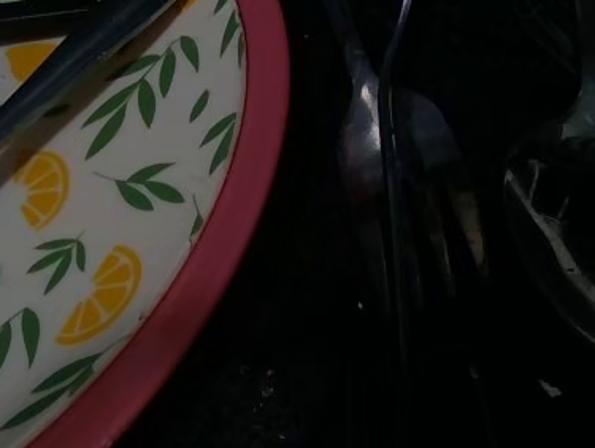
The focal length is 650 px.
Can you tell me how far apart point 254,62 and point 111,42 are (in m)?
0.036

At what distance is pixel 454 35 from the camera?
13.9 cm

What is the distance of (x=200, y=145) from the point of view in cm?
11.4

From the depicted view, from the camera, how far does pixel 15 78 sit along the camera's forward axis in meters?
0.145

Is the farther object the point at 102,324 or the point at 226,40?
the point at 226,40

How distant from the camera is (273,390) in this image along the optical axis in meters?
0.091

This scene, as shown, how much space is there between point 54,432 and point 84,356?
0.042ft

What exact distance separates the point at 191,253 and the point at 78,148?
4.7cm

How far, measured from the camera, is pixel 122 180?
0.394 feet

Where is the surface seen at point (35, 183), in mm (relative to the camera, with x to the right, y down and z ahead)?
(-50, -8, 126)

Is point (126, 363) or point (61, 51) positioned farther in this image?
point (61, 51)

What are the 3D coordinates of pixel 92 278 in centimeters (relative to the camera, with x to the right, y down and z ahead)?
(-3.5, 0.9, 11.2)

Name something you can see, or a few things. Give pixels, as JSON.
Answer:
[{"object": "fork", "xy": [400, 173]}]

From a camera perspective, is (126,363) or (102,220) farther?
(102,220)

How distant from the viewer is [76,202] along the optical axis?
0.125 meters

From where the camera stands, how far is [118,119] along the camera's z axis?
0.127m

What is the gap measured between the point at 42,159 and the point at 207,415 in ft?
0.201

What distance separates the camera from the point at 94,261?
4.47 inches
